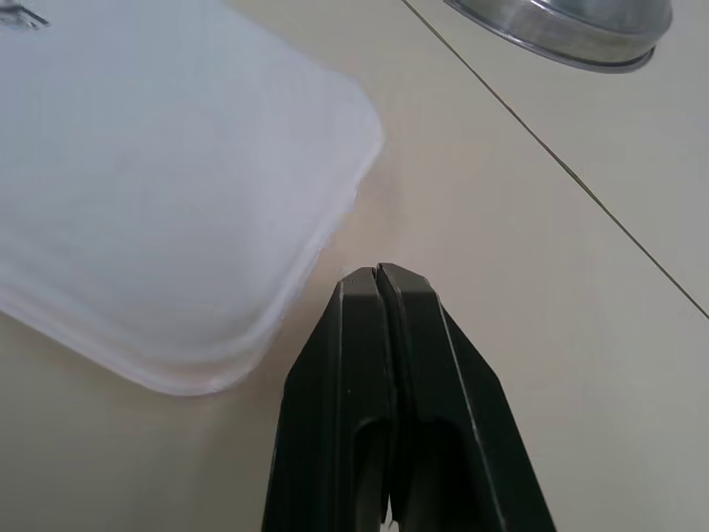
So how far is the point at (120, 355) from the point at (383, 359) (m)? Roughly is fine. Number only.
0.06
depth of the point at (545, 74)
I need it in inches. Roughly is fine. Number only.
9
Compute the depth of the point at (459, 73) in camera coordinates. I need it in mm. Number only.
200
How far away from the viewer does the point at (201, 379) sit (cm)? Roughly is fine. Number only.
9
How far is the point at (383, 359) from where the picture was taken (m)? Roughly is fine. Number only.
0.06
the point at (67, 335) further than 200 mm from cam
no
